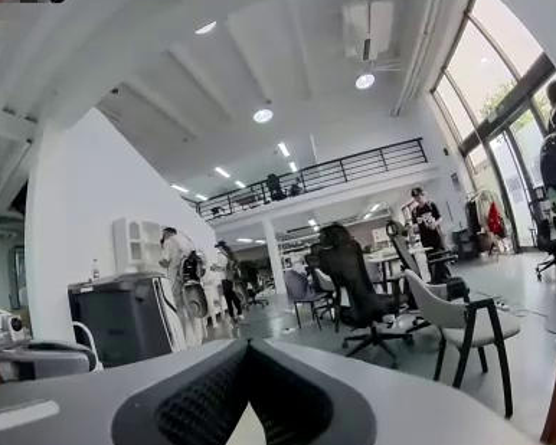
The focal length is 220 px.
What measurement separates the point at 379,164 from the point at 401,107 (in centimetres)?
199.5

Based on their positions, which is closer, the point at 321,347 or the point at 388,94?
the point at 321,347

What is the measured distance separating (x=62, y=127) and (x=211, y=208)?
21.361ft

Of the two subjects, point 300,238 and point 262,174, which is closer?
point 300,238

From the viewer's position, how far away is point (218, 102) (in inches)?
240.25

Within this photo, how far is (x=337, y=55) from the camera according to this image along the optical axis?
5036mm

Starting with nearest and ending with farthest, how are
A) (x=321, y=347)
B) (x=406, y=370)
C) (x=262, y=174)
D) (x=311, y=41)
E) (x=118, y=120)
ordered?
1. (x=406, y=370)
2. (x=321, y=347)
3. (x=311, y=41)
4. (x=118, y=120)
5. (x=262, y=174)

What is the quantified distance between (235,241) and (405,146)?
652.0cm

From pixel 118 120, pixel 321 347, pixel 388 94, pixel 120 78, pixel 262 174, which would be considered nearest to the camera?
pixel 120 78

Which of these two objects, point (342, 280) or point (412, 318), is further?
point (412, 318)

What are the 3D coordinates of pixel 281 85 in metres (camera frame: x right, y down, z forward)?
(0.186, -4.169, 6.052)

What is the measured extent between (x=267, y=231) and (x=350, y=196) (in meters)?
2.706

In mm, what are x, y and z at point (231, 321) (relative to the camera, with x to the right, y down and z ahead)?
(-879, 1929, 3894)

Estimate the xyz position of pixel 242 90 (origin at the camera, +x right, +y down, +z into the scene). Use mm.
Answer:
(-986, -4022, 5950)

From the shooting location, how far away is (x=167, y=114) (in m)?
5.576

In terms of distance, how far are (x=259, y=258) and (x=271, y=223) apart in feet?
5.448

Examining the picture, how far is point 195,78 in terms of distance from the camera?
5.079 metres

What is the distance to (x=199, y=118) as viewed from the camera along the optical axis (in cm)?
659.2

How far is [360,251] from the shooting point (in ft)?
5.218

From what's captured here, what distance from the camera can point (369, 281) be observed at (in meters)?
1.620

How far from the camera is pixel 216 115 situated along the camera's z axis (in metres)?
6.684

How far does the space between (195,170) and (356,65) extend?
20.094 ft

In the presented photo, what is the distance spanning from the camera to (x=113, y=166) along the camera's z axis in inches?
102.19
